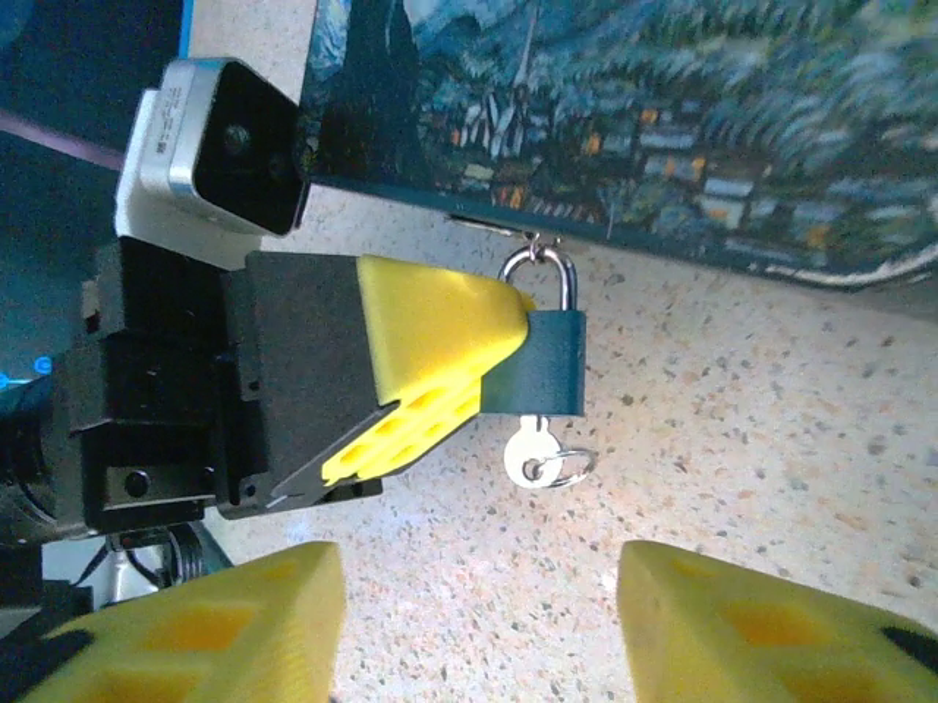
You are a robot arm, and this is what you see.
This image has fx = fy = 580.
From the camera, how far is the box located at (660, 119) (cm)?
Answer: 8.3
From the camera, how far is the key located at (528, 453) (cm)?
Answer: 13.9
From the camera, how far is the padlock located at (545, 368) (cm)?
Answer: 13.1
